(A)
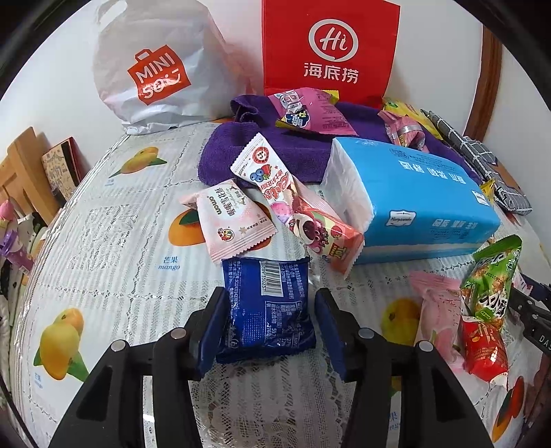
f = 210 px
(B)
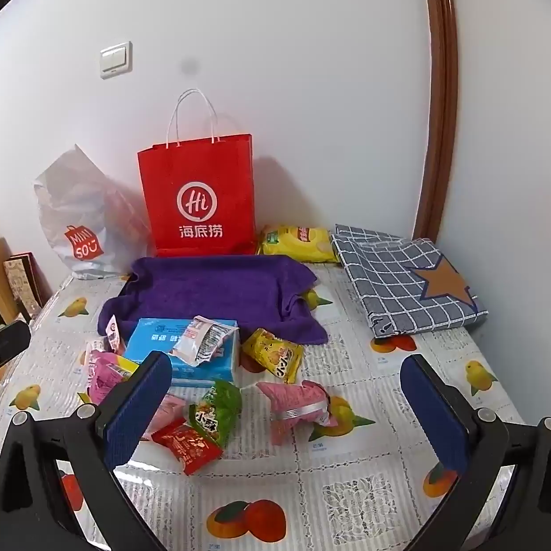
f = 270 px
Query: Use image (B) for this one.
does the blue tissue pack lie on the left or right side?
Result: left
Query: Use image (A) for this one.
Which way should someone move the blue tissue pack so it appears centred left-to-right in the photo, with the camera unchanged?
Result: left
